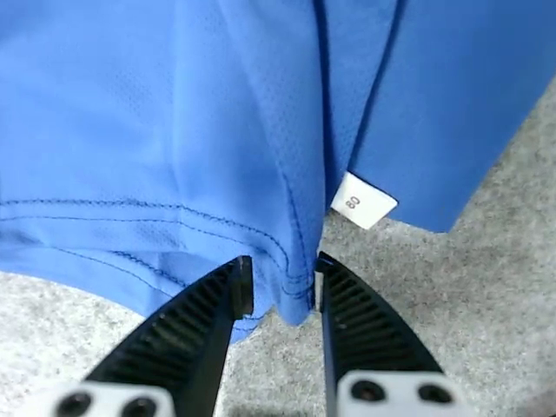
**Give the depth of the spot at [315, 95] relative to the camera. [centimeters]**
11.4

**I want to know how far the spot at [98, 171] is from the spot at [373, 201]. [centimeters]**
9.6

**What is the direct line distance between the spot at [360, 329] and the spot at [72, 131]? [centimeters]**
11.0

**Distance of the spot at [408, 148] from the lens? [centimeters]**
12.1

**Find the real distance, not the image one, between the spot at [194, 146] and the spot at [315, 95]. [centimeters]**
4.3

